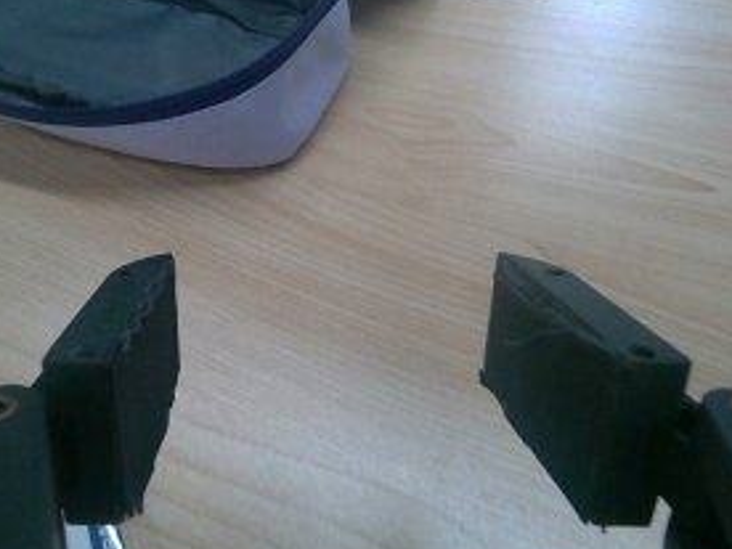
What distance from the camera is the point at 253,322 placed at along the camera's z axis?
0.608 feet

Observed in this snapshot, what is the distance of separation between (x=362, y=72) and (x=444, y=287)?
11.8 cm

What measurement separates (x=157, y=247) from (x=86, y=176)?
50 mm

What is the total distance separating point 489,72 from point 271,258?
0.454 feet

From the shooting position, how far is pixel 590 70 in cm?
27.1

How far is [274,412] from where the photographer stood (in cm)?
16.9

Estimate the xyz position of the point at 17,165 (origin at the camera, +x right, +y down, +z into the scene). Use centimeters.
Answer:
(-14.2, -4.4, 21.7)

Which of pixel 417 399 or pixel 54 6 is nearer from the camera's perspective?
pixel 417 399

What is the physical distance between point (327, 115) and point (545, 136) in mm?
89

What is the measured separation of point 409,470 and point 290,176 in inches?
4.63

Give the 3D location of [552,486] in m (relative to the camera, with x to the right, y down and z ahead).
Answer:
(0.049, 0.057, 0.164)

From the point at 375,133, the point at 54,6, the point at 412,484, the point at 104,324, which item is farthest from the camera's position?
the point at 54,6

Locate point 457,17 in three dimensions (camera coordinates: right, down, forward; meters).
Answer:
(0.044, -0.127, 0.290)

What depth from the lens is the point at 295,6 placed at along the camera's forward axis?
0.266 meters

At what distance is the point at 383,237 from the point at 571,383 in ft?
0.434

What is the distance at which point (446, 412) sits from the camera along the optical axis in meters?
0.174

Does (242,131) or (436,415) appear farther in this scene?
(242,131)

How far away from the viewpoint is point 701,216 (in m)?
0.224

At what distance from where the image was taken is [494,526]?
0.515ft

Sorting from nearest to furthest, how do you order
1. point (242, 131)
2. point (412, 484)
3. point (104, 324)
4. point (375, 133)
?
1. point (104, 324)
2. point (412, 484)
3. point (242, 131)
4. point (375, 133)

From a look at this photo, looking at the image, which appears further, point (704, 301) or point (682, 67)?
point (682, 67)

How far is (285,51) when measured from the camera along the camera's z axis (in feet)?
0.646

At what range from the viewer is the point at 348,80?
0.846 ft
